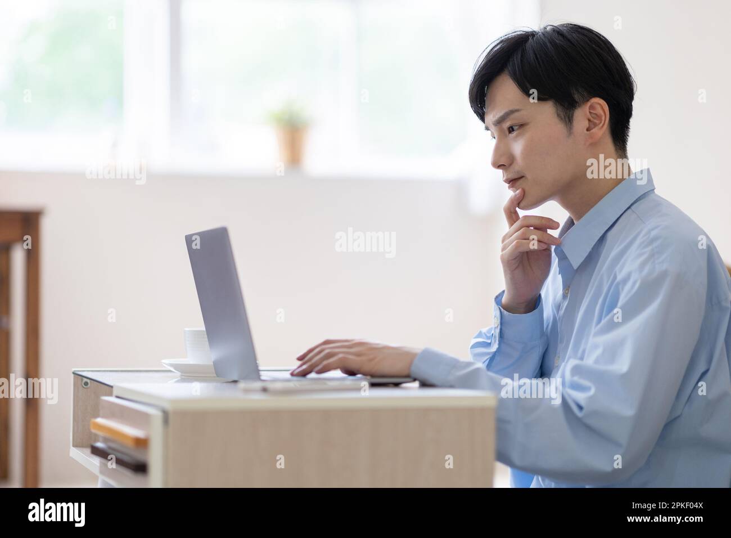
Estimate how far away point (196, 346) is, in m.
2.948
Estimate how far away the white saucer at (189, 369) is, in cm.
291.9
